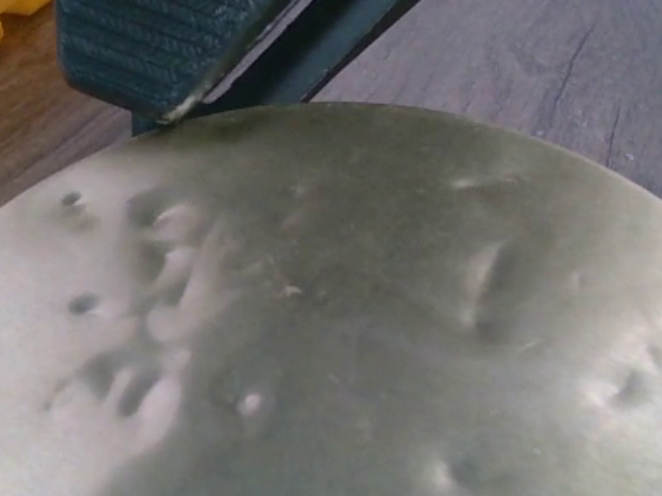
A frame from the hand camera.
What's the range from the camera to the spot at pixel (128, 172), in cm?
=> 7.4 cm.
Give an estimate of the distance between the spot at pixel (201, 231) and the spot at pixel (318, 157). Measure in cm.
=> 1.7 cm.
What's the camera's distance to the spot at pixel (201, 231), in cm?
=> 6.6 cm.
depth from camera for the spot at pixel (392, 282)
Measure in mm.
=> 61 mm.
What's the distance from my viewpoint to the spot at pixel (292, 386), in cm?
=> 5.2 cm.
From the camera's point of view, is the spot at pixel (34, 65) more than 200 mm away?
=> Yes.
